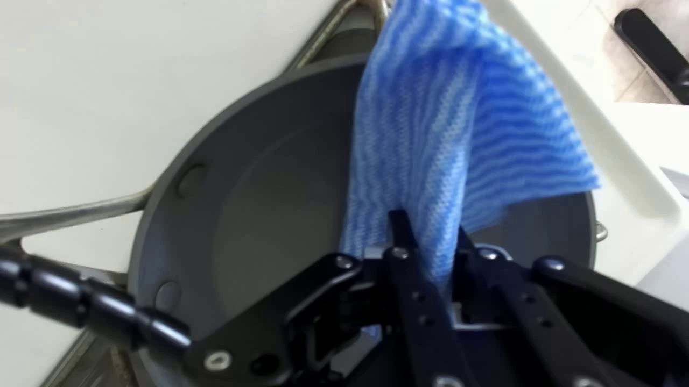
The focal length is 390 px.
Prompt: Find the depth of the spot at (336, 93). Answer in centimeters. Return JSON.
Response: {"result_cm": 16.0}

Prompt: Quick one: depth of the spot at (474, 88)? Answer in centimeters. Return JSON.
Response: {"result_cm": 13.6}

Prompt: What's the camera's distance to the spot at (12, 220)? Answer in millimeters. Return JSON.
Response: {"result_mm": 124}

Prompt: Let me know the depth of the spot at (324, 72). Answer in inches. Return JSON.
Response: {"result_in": 5.7}

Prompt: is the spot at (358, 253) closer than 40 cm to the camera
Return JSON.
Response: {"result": true}

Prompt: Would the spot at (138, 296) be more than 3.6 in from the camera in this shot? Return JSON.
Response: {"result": true}

